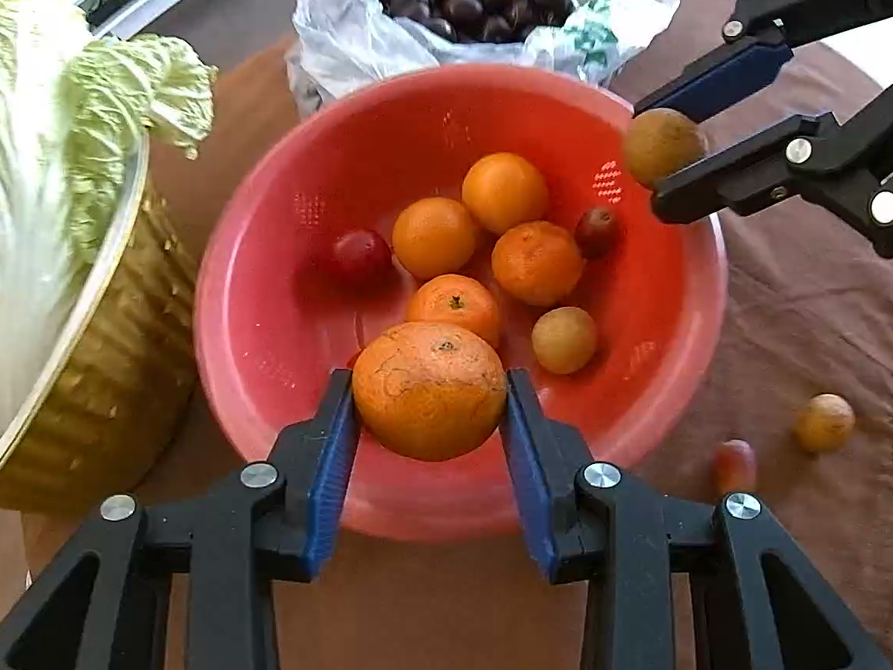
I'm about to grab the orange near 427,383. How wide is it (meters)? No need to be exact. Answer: It measures about 0.03 m.
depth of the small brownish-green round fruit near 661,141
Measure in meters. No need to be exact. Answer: Estimated at 0.12 m.
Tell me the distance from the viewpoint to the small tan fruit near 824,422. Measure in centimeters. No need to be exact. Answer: Depth: 13 cm.
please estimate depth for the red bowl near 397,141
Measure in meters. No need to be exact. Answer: Somewhere near 0.23 m.
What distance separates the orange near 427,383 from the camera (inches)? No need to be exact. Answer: The orange near 427,383 sits about 4 in away.
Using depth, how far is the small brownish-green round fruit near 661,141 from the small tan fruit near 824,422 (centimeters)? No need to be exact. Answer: Somewhere around 13 cm.
